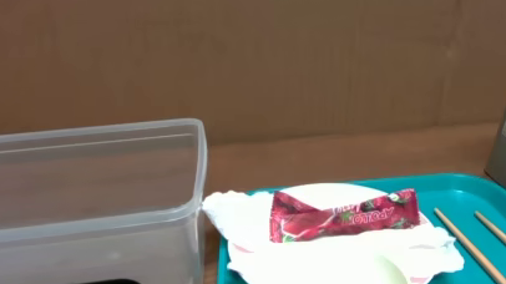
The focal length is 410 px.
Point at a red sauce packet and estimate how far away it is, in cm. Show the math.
Location: (300, 222)
Endpoints: (270, 217), (419, 214)
Size in the image = sqrt((419 - 270)^2 + (217 - 214)^2) = 149 px
True size: about 13.3 cm
Depth = focal length * true size / size in the image = 410 * 13.3 / 149 = 36.6 cm
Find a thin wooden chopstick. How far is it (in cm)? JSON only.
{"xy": [471, 248], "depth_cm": 36.2}
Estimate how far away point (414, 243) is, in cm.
34.8
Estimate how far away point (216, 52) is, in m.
0.558
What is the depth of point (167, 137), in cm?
42.5
